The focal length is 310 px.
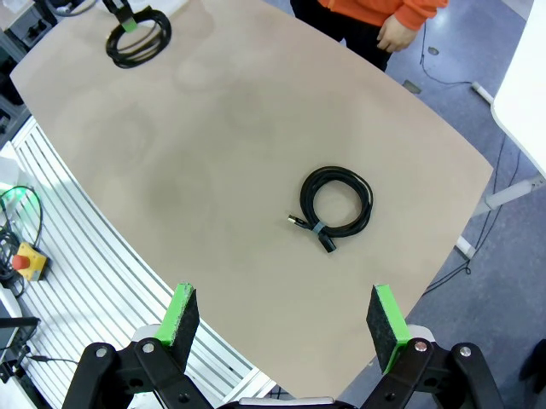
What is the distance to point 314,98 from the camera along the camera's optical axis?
577 mm

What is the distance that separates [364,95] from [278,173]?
0.801ft

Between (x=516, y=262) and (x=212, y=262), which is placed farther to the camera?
(x=516, y=262)

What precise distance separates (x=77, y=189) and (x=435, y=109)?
1752 mm

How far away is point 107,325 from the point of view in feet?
2.046

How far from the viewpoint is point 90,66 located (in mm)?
616

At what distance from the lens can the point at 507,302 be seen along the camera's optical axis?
1.299 meters

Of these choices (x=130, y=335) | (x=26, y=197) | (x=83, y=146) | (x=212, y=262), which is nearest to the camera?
(x=212, y=262)

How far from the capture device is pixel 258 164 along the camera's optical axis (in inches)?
21.53

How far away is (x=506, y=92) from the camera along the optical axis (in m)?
0.597

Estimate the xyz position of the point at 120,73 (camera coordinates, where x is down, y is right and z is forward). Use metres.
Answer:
(-0.315, -0.353, 0.605)

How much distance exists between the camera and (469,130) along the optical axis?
151.8 cm

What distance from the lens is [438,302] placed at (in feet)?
4.359

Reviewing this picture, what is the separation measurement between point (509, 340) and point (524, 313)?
17.5 centimetres

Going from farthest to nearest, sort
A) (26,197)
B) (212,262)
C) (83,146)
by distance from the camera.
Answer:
1. (26,197)
2. (83,146)
3. (212,262)

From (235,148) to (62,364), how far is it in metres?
0.697

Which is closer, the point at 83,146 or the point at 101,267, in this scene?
the point at 83,146

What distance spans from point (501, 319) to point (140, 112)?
182.6 centimetres

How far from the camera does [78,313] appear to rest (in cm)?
62.9

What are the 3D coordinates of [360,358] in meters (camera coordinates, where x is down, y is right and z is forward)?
(0.247, 0.143, 0.468)

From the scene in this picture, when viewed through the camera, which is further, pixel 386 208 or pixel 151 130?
pixel 151 130

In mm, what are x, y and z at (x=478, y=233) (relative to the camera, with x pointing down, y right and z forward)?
(115, 1066, 1390)

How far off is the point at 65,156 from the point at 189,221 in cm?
33.9
